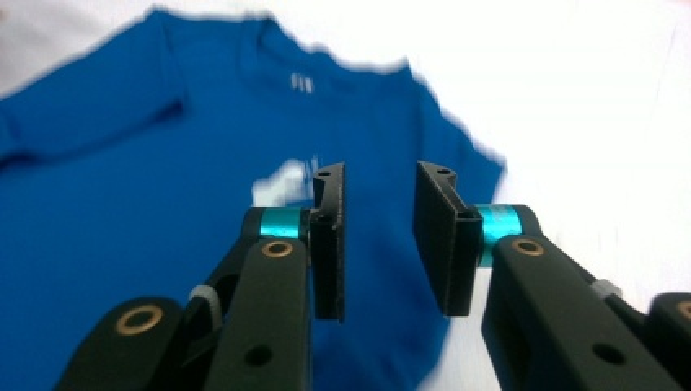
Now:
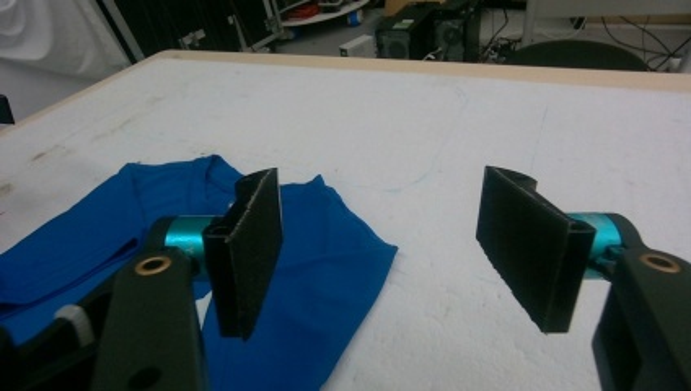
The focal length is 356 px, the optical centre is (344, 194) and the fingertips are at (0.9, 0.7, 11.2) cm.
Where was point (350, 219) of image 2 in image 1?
[447, 123]
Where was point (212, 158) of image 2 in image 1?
[266, 23]
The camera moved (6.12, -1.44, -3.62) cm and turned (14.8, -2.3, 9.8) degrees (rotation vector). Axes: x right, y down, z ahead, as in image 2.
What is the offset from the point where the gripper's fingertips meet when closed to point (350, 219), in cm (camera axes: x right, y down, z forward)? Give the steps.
Same point in image 1: (447, 123)
Lens distortion: small
With the camera's turn undone = (447, 123) rotated by (-14.8, 2.3, -9.8) degrees = (454, 198)
Shift in x = 454 - 350 = 104 px
Pixels from centre = 454 - 344 = 110 px
Depth = (focal length * move right - pixels from centre * move ahead) / shift = (356 * 6.12 - 110 * (-3.62)) / 104 = (2178.72 - (-398.2)) / 104 = 2576.92 / 104 = 24.8 cm
Right of the camera = (x - centre x) * depth / focal length = (350 - 344) * 24.8 / 356 = 0.4 cm
Down from the camera = (y - centre y) * depth / focal length = (219 - 194) * 24.8 / 356 = 1.7 cm
Offset = (right, down, depth) - fingertips = (0.4, 1.7, 24.8) - (0.9, 0.7, 11.2) = (-0.5, 1.0, 13.6) cm
Would closing now pinch that exact spot? no
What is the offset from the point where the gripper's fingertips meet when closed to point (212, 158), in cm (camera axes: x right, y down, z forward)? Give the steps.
Same point in image 1: (266, 23)
Lens distortion: small
With the camera's turn undone = (266, 23) rotated by (-14.8, 2.3, -9.8) degrees = (268, 139)
Shift in x = 268 - 212 = 56 px
Pixels from centre = 268 - 344 = -76 px
Depth = (focal length * move right - pixels from centre * move ahead) / shift = (356 * 6.12 - (-76) * (-3.62)) / 56 = (2178.72 - 275.12) / 56 = 1903.6 / 56 = 34.0 cm
Right of the camera = (x - centre x) * depth / focal length = (212 - 344) * 34.0 / 356 = -12.6 cm
Down from the camera = (y - centre y) * depth / focal length = (158 - 194) * 34.0 / 356 = -3.4 cm
Offset = (right, down, depth) - fingertips = (-12.6, -3.4, 34.0) - (0.9, 0.7, 11.2) = (-13.5, -4.1, 22.8) cm
Would closing now pinch that exact spot? no
